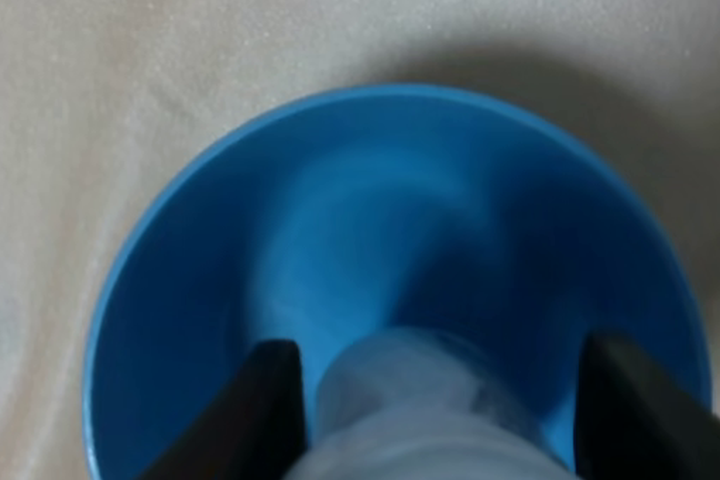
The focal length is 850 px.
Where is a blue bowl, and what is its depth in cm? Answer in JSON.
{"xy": [172, 271], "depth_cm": 16.8}
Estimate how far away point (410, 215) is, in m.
0.200
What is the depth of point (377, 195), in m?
0.199
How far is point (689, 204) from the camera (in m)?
0.205
